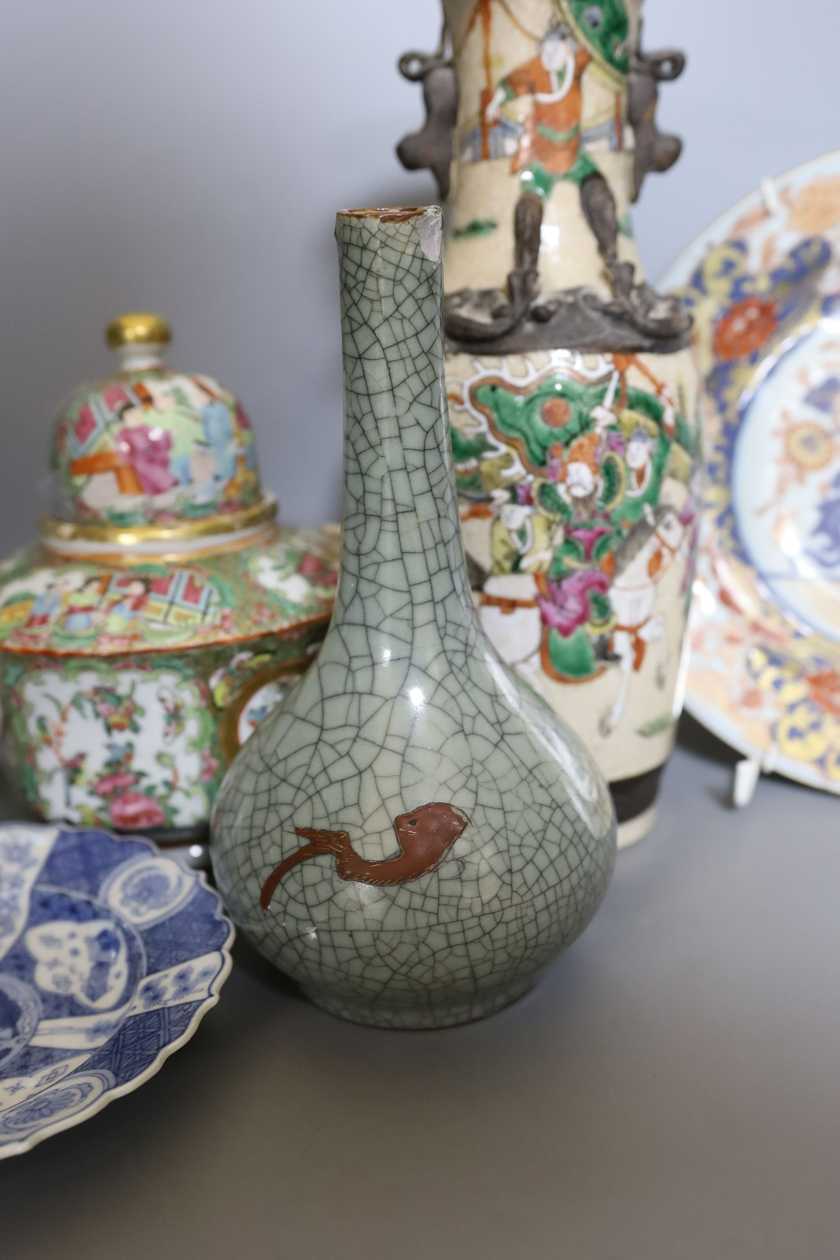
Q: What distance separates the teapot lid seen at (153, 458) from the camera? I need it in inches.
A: I'd say 22.2 inches.
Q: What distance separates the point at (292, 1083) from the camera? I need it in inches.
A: I'd say 19.4 inches.
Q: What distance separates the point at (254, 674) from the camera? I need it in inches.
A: I'd say 22.4 inches.
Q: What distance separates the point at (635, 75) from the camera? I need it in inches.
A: I'd say 22.2 inches.
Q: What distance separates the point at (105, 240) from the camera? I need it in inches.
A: I'd say 29.5 inches.
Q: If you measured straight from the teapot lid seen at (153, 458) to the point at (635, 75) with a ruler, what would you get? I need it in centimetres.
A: I get 19.8 centimetres.
